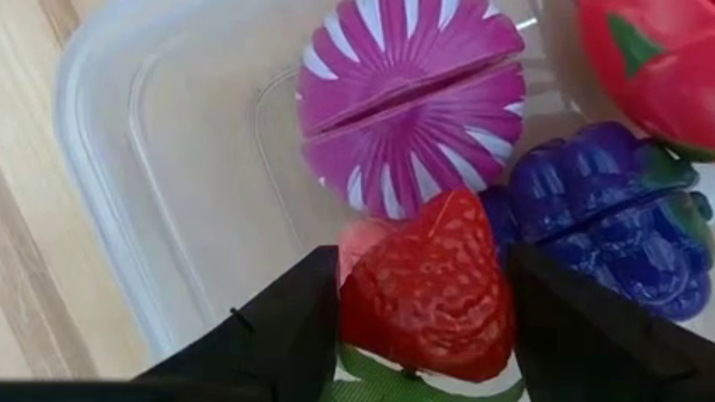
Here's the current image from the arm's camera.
is the small red strawberry seen at <424, 295> narrow enough for a gripper opening of 7 cm? Reply YES or NO.

YES

What camera-frame translation would place the small red strawberry seen at <424, 295> exactly where the pink toy fruit seen at <409, 75> is (left/right, up/down, forward/back)? Answer in cm.

left: 0.1 cm, up: 3.9 cm, forward: 2.4 cm

